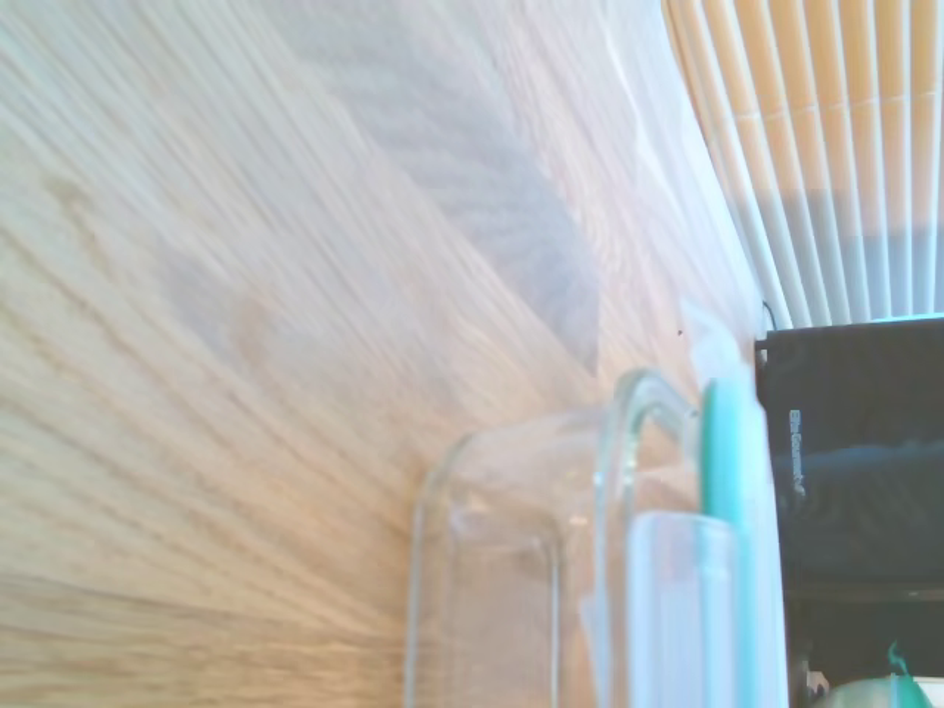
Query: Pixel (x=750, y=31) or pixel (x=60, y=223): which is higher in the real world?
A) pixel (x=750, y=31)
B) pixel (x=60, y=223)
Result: A)
